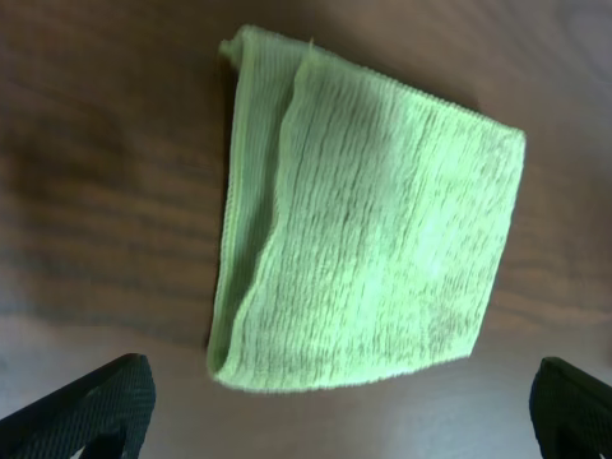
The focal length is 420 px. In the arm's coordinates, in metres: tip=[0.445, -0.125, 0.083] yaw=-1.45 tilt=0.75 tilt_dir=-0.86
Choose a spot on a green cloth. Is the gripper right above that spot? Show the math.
Green cloth: at (374, 185)
Going straight down, the gripper lands at: (195, 299)
Gap right in the image ≈ 0.062 m
Gap up in the image ≈ 0.047 m
Image right, in the arm's axes = (cos(yaw), sin(yaw)) = (cos(-1.45), sin(-1.45)) = (0.121, -0.993)
Image up, in the arm's axes = (-sin(yaw), cos(yaw)) = (0.993, 0.121)
Move = gap right · image right + gap up · image up = 0.062 · (0.121, -0.993) + 0.047 · (0.993, 0.121) = (0.054, -0.056) m
Target = tip + move = (0.445, -0.125) + (0.054, -0.056) = (0.499, -0.181) m
Distance to move = √(0.054² + (-0.056)²) = 0.078 m
Lined up (within 0.02 m)? 0.078 ≥ 0.02, so no
